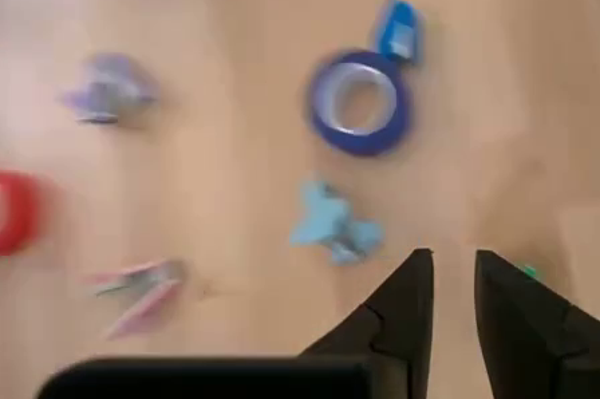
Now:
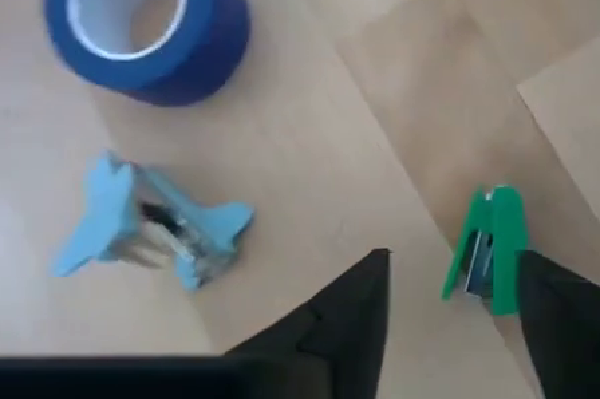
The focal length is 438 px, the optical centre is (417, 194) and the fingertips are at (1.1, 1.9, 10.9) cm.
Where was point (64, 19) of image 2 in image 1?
[312, 101]
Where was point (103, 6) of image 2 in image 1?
[334, 97]
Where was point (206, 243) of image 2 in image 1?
[354, 242]
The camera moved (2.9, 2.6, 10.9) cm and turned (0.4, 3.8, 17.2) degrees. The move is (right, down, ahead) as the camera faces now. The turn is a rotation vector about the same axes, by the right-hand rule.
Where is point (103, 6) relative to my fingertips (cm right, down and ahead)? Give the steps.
In image 1: (334, 97)
Lens distortion: small
Corrected for the turn = (334, 97) rotated by (-0.4, -3.8, -17.2) degrees = (279, 132)
Parallax in x = 279 - 103 = 176 px
Pixels from centre = 279 - 417 = -138 px
Depth = (focal length * move right - pixels from centre * move ahead) / parallax = (438 * 2.9 - (-138) * 10.9) / 176 = (1270.2 - (-1504.2)) / 176 = 2774.4 / 176 = 15.8 cm
Right of the camera ~ -11.5 cm
Down from the camera ~ -6.9 cm
From the fingertips = (right, down, depth) - fingertips = (-11.5, -6.9, 15.8) - (1.1, 1.9, 10.9) = (-12.6, -8.8, 4.9) cm
Would the fingertips close on that exact spot? no
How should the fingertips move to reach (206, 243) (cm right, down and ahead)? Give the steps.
In image 1: (354, 242)
Lens distortion: small
Corrected for the turn = (354, 242) rotated by (-0.4, -3.8, -17.2) degrees = (342, 267)
Parallax in x = 342 - 206 = 136 px
Pixels from centre = 342 - 417 = -75 px
Depth = (focal length * move right - pixels from centre * move ahead) / parallax = (438 * 2.9 - (-75) * 10.9) / 136 = (1270.2 - (-817.5)) / 136 = 2087.7 / 136 = 15.4 cm
Right of the camera = (x - centre x) * depth / focal length = (206 - 417) * 15.4 / 438 = -7.4 cm
Down from the camera = (y - centre y) * depth / focal length = (243 - 194) * 15.4 / 438 = 1.7 cm
From the fingertips = (right, down, depth) - fingertips = (-7.4, 1.7, 15.4) - (1.1, 1.9, 10.9) = (-8.5, -0.2, 4.5) cm
Would the fingertips close on that exact spot? no
